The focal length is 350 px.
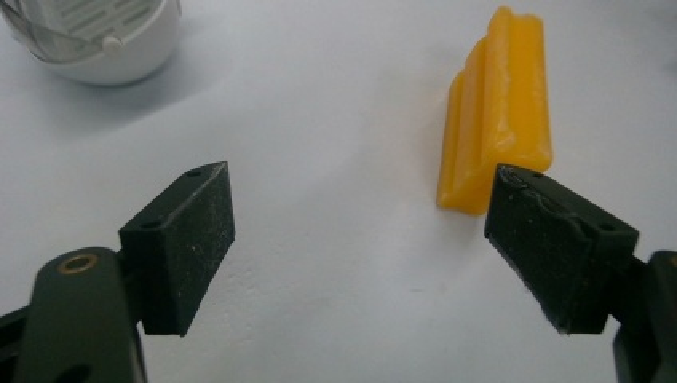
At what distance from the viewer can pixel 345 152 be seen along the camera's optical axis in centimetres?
22.5

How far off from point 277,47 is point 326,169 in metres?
0.111

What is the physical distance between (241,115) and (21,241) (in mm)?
135

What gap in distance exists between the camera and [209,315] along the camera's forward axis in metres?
0.172

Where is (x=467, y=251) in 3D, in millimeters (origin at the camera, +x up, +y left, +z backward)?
(-35, -76, -204)

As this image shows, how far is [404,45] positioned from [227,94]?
14.4 centimetres

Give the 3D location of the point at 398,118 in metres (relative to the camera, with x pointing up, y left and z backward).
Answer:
(0.051, -0.042, -0.243)

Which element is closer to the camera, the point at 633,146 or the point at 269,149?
the point at 269,149

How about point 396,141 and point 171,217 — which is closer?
point 171,217

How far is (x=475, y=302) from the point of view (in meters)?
0.191

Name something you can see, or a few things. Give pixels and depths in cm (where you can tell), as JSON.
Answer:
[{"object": "soap dish", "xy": [96, 37]}, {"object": "soap bar", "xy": [500, 112], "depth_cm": 16.4}]

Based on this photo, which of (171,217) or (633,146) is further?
(633,146)

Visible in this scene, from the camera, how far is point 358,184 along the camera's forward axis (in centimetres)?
21.5

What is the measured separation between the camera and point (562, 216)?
76 millimetres

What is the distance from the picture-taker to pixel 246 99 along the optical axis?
234mm

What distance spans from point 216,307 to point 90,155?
0.120 meters

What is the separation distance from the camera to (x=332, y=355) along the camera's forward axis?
17.1cm

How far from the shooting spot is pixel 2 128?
20.4 centimetres
